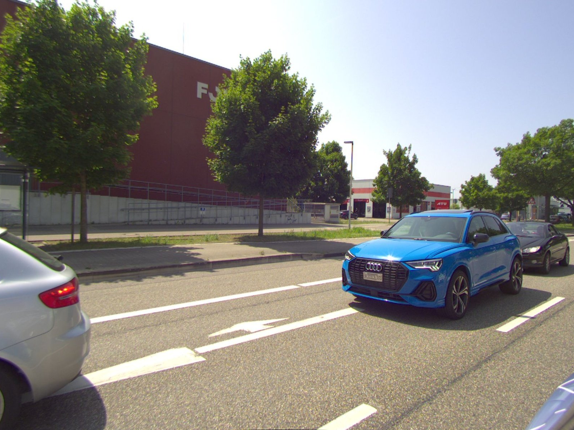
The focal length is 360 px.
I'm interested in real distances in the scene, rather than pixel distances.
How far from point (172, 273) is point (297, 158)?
8.59m

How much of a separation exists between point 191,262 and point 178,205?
1592cm

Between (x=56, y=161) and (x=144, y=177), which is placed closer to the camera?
(x=56, y=161)

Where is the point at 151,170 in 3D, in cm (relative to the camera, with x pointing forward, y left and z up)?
(2484, 953, 303)

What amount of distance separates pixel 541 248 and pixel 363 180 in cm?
5942

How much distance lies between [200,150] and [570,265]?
913 inches

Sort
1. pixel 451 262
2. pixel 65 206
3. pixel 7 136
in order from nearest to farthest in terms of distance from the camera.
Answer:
1. pixel 451 262
2. pixel 7 136
3. pixel 65 206

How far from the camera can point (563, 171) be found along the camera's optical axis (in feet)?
113

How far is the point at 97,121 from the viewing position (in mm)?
10898

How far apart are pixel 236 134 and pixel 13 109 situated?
767 centimetres

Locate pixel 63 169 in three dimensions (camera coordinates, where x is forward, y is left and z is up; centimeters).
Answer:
(1336, 845, 165)

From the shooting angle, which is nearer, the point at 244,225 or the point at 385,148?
the point at 244,225

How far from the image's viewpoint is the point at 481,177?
54.3 metres

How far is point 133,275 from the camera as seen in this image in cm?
843

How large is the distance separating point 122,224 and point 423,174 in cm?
3040

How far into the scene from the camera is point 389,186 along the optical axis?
3962 centimetres

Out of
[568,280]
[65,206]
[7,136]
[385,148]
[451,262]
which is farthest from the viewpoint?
[385,148]

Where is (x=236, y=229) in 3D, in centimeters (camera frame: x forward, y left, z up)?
(2088, 295, -85)

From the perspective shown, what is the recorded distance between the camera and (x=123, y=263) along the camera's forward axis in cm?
889

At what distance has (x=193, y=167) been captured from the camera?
27.0 m

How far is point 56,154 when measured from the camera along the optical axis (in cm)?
1026

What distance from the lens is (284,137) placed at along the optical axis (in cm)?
1483

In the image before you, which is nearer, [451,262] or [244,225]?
[451,262]
